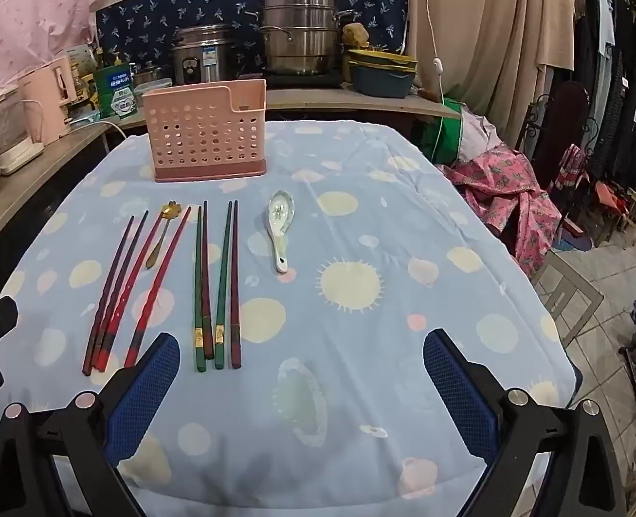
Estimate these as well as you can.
d(the surface at (331,225), the surface at (166,216))	8 inches.
closer: the surface at (105,363) or the surface at (78,227)	The surface at (105,363).
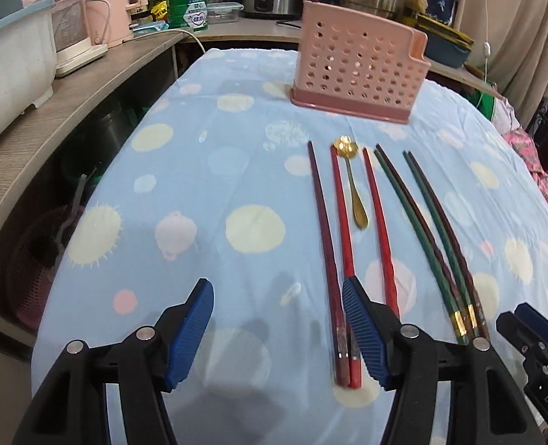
d(the surface at (451,168), the surface at (265,291))	11 inches.
closer: the surface at (346,129) or the surface at (211,208)	The surface at (211,208).
